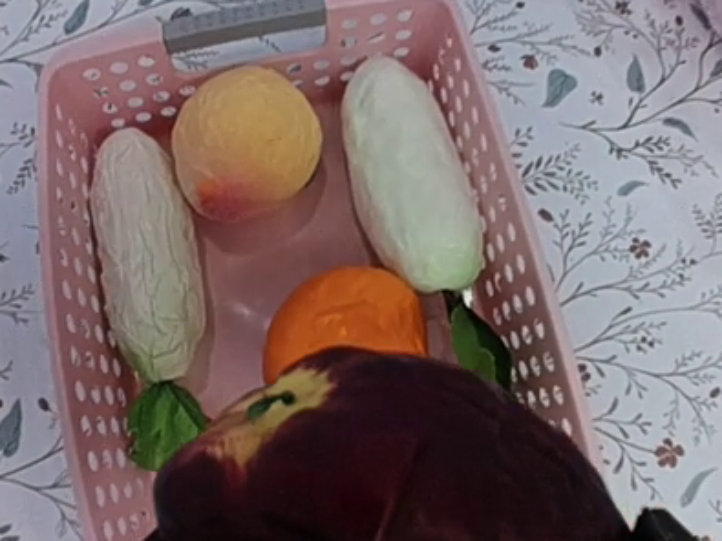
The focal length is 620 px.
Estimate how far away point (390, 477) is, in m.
0.071
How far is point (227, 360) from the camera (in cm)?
30.5
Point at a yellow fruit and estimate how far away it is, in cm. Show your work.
Location: (249, 139)
Opposite edges: (176, 177), (313, 108)
Size in the image = sqrt((313 - 176)^2 + (177 - 108)^2) = 153 px
Real size: about 7.4 cm
Depth = focal length * real size / size in the image = 620 * 7.4 / 153 = 30.0 cm
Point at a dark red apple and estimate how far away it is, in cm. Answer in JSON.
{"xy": [388, 477], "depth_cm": 7.1}
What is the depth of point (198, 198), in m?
0.273
